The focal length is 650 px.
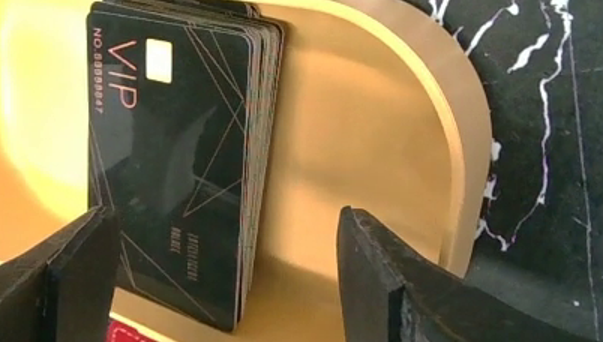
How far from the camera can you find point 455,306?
8.8 cm

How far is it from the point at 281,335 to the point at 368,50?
0.082 m

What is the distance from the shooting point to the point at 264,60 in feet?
0.539

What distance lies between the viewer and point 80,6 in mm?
214

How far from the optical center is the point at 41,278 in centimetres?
9.6

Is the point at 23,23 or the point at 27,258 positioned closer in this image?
the point at 27,258

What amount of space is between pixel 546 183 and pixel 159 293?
112mm

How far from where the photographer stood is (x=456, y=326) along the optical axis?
7.9 centimetres

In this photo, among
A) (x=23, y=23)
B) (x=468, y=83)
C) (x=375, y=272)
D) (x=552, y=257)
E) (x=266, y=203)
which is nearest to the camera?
(x=375, y=272)

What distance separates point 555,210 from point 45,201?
17.5 centimetres

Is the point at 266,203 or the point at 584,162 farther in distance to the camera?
the point at 266,203

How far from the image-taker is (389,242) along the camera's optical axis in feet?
0.385

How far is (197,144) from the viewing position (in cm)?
17.2

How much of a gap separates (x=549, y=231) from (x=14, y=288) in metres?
0.132

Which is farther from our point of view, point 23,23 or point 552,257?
point 23,23

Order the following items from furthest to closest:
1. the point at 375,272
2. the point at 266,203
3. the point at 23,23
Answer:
the point at 23,23 → the point at 266,203 → the point at 375,272

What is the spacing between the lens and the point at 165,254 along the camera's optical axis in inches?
7.42

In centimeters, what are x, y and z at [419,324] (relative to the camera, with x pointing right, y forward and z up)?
(1.4, 8.0, -1.8)

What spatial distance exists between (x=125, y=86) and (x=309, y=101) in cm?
5.2

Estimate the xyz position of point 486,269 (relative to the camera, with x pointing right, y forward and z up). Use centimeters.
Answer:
(5.0, 18.2, -2.7)

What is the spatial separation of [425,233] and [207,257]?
0.198 feet

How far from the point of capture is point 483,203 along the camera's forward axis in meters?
0.177

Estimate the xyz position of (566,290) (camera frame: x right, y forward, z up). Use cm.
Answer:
(6.8, 17.4, -3.1)
